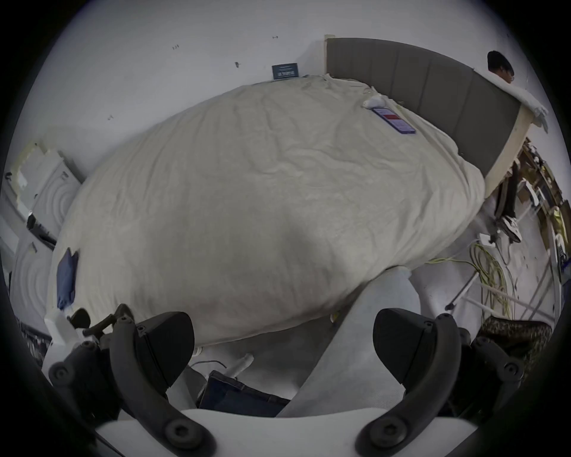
pixel (342, 135) distance to camera (centimetres) ... 38.7
the phone camera range (centimetres) ... 42.2
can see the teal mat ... No.
pixel (168, 100) camera depth (centimetres) ... 72.1
